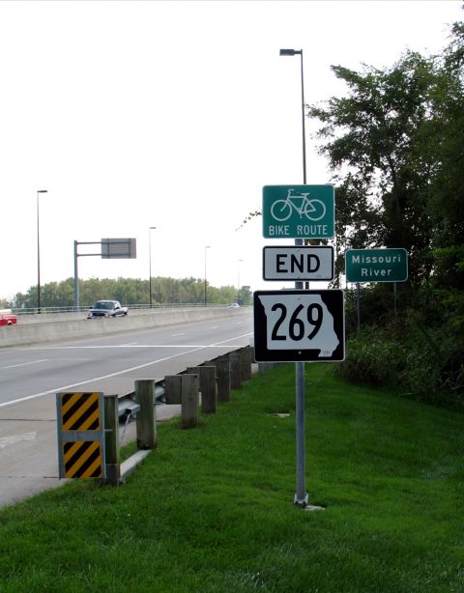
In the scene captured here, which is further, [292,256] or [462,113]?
[462,113]

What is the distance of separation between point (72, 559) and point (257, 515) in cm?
148

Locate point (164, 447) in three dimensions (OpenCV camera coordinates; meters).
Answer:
(-0.75, 1.70, 8.16)

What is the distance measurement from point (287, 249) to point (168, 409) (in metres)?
7.72

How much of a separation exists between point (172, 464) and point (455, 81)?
11557 mm

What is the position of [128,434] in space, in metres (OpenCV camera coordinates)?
(-1.53, 2.03, 10.69)

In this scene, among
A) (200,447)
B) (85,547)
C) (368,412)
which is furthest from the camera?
(368,412)

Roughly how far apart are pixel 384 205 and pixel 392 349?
863 cm

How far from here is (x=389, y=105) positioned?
2408 centimetres

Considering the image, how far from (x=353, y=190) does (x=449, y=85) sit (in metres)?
9.33

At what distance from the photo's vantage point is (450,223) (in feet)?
55.3

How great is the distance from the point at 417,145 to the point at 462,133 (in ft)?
15.5

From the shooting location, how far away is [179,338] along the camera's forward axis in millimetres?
37625

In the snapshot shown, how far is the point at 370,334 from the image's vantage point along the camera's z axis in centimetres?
1936

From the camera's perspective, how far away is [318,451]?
337 inches

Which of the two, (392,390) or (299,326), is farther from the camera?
(392,390)

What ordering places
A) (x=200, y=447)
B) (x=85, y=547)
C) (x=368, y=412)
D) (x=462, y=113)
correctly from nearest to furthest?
(x=85, y=547) → (x=200, y=447) → (x=368, y=412) → (x=462, y=113)

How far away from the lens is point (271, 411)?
457 inches

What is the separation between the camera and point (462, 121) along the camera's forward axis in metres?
14.3

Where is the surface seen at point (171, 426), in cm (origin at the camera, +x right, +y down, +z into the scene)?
(-82, 177, 991)

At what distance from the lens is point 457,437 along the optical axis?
10.8 metres

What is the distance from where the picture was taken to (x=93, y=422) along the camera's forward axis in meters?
6.42

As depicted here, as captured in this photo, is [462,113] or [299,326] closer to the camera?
[299,326]
